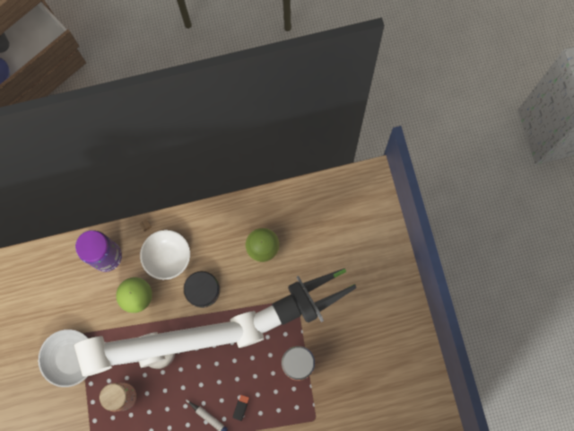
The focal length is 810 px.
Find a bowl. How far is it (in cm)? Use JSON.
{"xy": [61, 358], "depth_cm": 191.1}
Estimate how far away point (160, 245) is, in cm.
196.4
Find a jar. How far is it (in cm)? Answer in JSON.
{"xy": [98, 250], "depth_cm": 181.4}
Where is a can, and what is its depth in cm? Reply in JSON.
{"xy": [201, 289], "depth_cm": 190.8}
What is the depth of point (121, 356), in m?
1.57
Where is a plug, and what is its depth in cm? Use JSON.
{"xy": [240, 408], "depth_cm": 187.0}
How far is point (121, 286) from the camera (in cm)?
188.0
